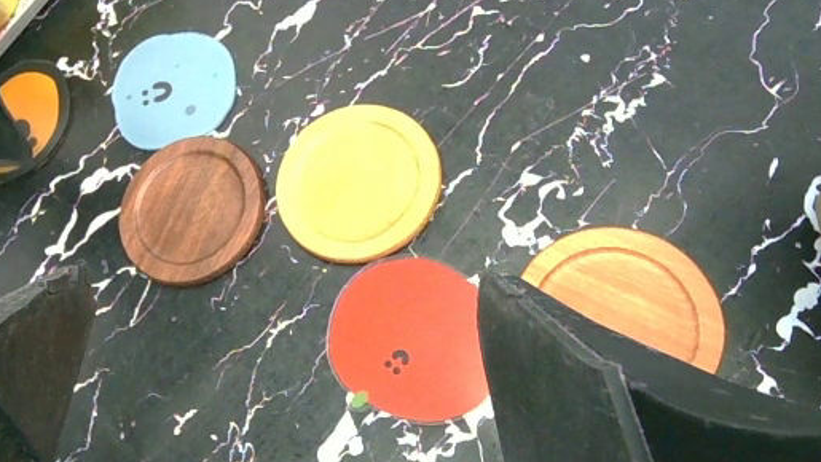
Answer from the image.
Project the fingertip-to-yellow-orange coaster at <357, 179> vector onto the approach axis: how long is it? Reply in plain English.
16.4 cm.
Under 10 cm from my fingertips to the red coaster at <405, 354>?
no
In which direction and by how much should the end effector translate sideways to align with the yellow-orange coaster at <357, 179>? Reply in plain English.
About 3.3 cm right.
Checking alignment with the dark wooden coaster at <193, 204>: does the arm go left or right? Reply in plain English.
Left, judging by the image.
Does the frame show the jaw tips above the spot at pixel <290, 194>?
No.
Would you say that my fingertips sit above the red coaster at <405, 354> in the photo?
Yes.
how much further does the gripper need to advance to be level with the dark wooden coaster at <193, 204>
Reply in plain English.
Around 17.1 cm forward.
